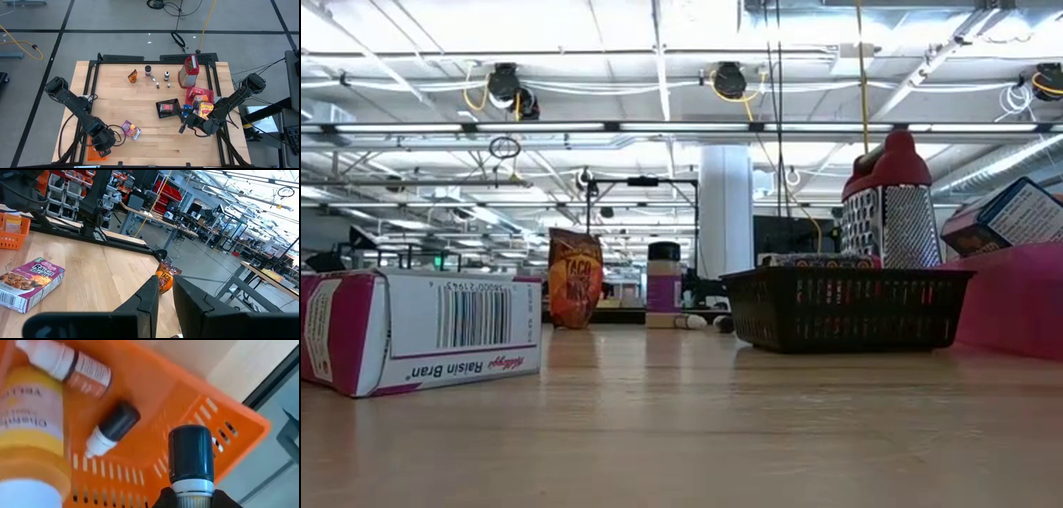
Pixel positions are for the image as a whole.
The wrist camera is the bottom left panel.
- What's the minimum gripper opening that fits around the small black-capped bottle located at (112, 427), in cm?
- 1.7 cm
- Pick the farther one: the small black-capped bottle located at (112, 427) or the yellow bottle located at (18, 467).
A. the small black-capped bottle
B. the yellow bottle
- A.
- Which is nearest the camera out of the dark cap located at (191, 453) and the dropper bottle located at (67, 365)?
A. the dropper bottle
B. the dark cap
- B.
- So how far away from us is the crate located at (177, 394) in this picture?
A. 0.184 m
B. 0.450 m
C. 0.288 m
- A.
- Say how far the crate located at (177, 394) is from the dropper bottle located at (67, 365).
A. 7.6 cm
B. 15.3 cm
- A.
